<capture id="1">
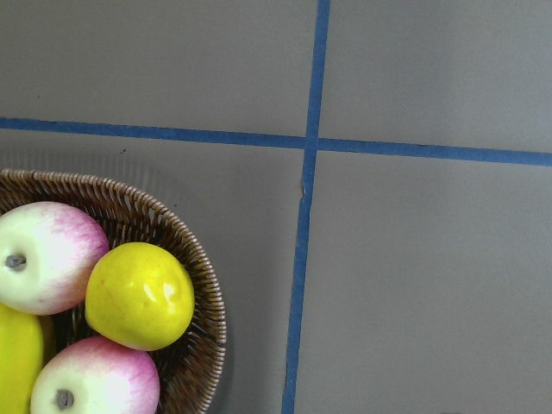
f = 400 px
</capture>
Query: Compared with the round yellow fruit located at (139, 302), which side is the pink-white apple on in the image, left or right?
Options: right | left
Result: left
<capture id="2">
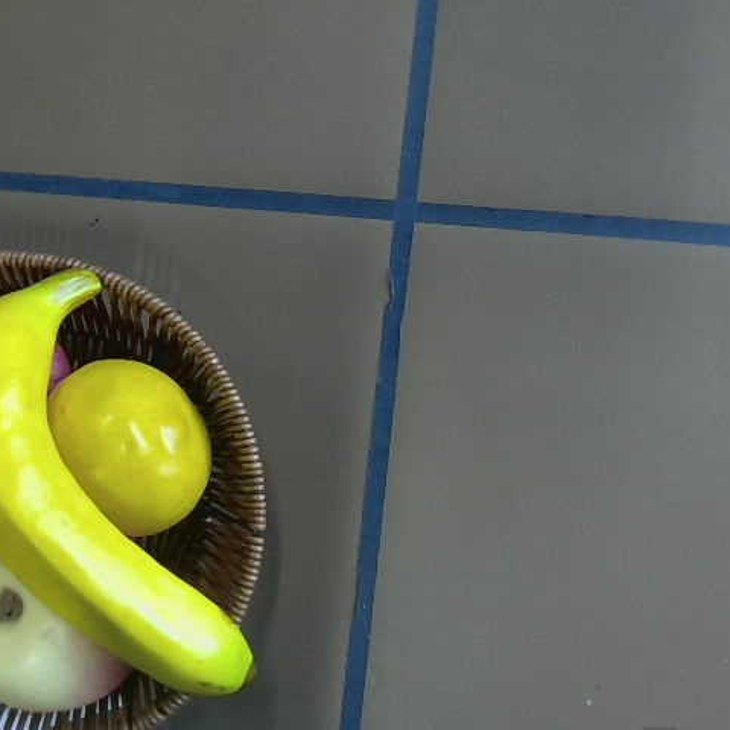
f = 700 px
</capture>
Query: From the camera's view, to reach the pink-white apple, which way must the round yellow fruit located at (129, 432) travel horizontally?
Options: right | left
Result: left
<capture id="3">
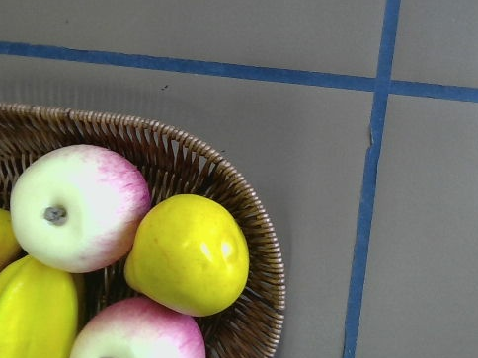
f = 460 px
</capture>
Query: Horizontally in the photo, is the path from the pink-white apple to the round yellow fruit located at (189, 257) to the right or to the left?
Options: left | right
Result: right
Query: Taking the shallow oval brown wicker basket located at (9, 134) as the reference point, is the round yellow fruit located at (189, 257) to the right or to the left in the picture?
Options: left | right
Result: right
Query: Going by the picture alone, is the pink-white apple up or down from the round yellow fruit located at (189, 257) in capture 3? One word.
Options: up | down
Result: up
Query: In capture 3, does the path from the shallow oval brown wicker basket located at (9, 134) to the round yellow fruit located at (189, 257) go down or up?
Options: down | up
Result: down
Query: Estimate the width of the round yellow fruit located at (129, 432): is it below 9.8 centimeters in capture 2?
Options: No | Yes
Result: Yes
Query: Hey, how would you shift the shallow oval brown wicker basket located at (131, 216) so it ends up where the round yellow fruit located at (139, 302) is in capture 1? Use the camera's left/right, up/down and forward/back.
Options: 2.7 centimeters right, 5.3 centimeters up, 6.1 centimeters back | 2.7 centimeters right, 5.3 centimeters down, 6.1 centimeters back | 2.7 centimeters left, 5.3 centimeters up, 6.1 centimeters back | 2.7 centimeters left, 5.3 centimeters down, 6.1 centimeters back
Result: 2.7 centimeters right, 5.3 centimeters down, 6.1 centimeters back
